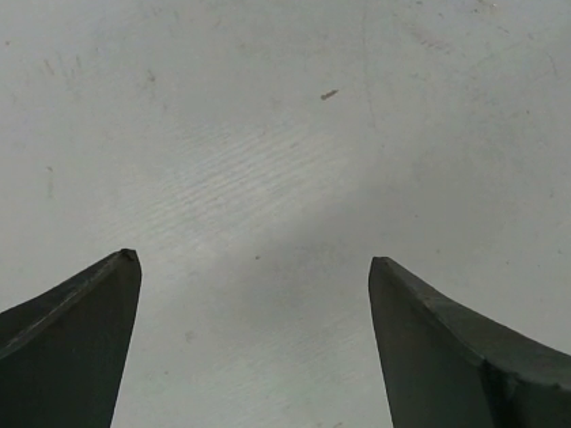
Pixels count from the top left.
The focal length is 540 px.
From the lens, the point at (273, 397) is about 37 cm away.
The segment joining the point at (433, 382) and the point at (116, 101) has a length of 33 cm.
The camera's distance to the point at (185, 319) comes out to 37 cm.
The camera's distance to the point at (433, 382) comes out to 9 cm.
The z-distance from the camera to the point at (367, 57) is 37 cm.
